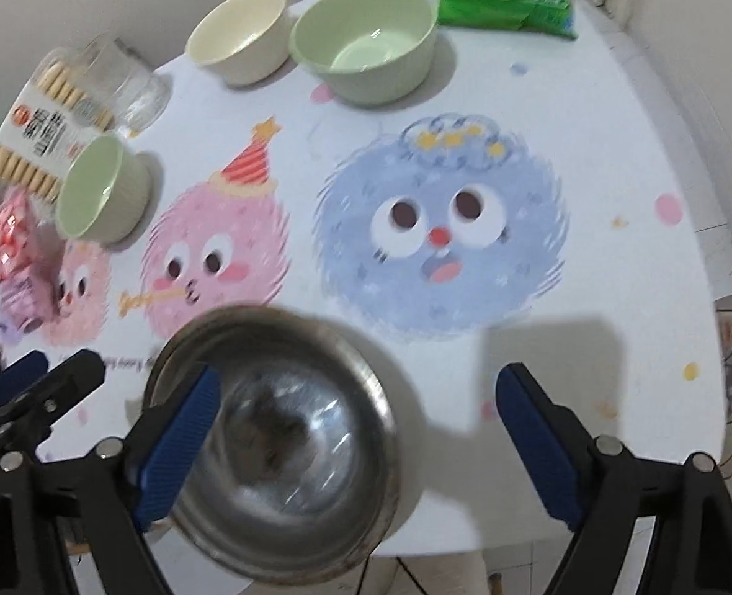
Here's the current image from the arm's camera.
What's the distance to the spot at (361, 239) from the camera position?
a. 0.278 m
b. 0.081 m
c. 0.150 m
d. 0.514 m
a
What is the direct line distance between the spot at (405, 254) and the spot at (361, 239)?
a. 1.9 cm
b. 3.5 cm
b
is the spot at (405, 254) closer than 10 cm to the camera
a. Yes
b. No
b
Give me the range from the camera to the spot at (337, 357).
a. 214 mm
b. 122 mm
a
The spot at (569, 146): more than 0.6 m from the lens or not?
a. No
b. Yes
a
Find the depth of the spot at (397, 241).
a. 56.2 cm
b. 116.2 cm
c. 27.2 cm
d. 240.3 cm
c
